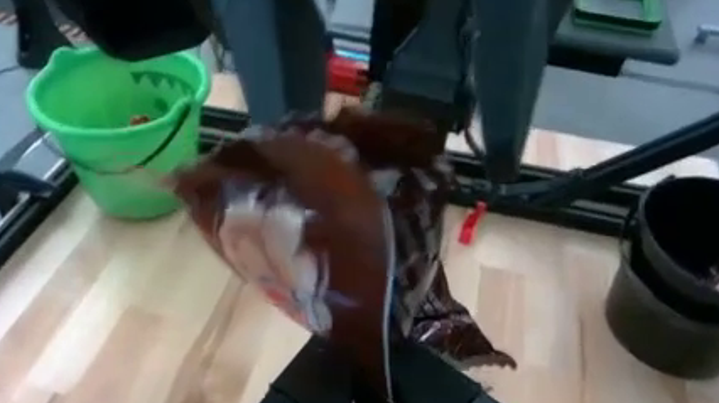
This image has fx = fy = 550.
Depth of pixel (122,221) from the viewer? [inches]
21.8 inches, roughly.
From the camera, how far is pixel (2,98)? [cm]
The depth is 217.2 centimetres.
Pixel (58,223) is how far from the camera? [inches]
21.4 inches.
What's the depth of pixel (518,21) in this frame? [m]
Roughly 0.090 metres from the viewpoint.
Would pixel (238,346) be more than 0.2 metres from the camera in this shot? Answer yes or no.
Yes
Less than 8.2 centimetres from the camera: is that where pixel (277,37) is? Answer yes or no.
No
